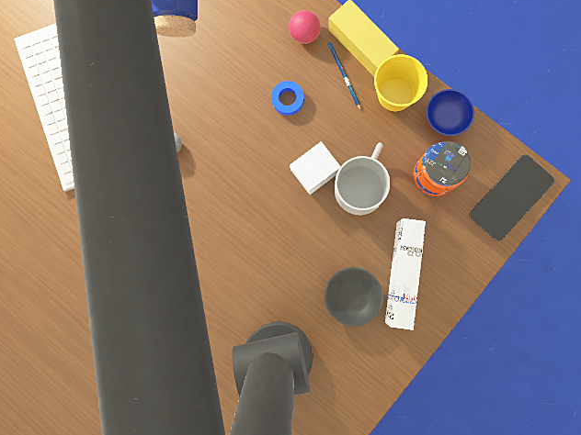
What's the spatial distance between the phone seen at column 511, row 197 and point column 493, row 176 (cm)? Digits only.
4.9

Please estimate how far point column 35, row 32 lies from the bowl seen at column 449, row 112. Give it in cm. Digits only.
76.8

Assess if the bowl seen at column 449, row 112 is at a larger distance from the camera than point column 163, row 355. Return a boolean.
true

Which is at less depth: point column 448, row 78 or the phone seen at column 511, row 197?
phone seen at column 511, row 197

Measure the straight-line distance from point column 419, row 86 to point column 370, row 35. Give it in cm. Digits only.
12.4

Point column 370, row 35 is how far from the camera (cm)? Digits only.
103.6

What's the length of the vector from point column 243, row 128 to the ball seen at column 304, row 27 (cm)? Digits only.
20.7

